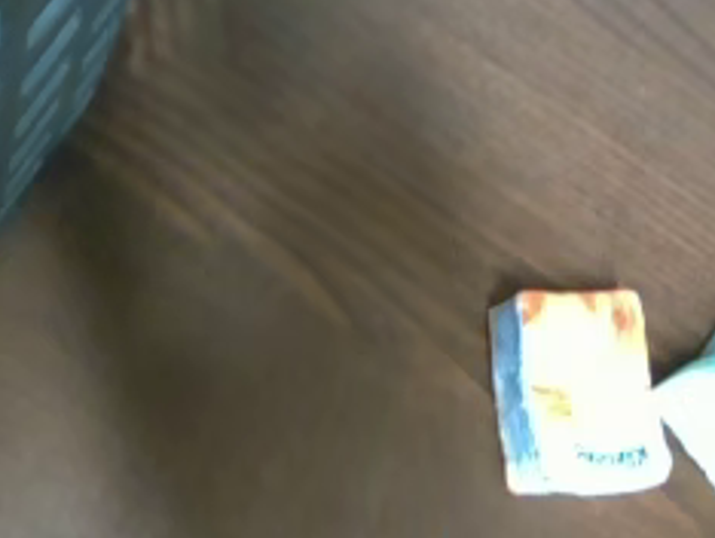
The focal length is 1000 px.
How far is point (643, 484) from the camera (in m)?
0.365
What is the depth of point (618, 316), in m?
0.375
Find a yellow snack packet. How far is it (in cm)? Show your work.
Pixel: (582, 441)
Endpoints: (564, 295), (592, 495)
Size in the image = √((592 − 564)² + (495 − 295)²) = 202 px
True size ≈ 7.4 cm
Distance = focal length × true size ÷ size in the image = 1000 × 7.4 ÷ 202 = 36.6 cm
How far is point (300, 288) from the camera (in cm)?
38.2
